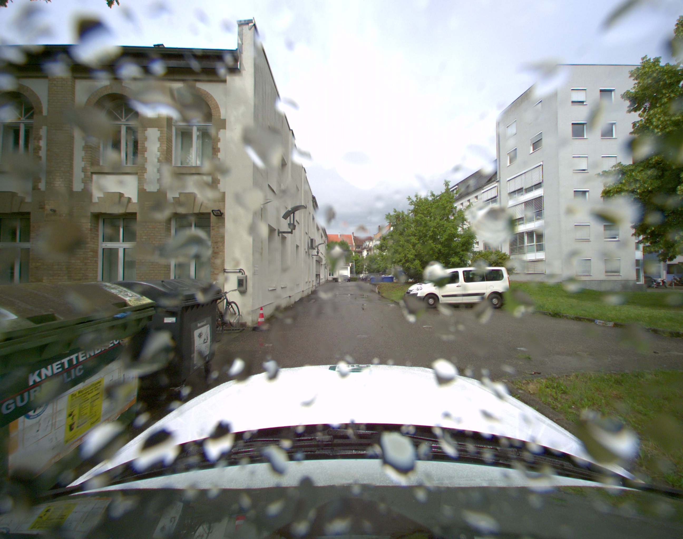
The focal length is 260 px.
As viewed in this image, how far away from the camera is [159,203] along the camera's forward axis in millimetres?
7353

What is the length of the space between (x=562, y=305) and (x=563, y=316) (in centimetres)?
235

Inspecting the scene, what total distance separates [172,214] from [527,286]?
2198 centimetres

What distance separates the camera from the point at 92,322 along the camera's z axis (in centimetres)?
167

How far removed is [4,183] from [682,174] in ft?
71.5

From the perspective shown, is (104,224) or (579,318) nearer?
(104,224)

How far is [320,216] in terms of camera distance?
31.0 metres

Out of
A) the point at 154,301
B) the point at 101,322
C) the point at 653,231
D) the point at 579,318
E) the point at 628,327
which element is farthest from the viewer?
the point at 653,231

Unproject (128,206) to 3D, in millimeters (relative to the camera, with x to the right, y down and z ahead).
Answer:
(-6277, -1746, 7355)

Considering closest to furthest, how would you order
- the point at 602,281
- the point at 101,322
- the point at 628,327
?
the point at 101,322
the point at 628,327
the point at 602,281

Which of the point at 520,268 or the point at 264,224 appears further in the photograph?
the point at 520,268

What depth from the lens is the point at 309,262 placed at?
20.8m

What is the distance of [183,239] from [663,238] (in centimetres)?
1770

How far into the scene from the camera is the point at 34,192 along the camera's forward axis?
728 centimetres

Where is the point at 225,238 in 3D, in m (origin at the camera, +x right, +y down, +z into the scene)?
(-3.45, -0.85, 7.30)

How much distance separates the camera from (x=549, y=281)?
73.5 ft

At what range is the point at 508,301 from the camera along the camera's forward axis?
40.1ft

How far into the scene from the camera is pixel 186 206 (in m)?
7.37

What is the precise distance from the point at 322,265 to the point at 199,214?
32366mm

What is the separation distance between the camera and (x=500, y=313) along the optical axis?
9.80 metres

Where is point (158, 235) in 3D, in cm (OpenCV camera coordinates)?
(-539, -92, 735)

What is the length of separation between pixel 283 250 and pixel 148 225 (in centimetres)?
548

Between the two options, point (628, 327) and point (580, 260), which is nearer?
point (628, 327)
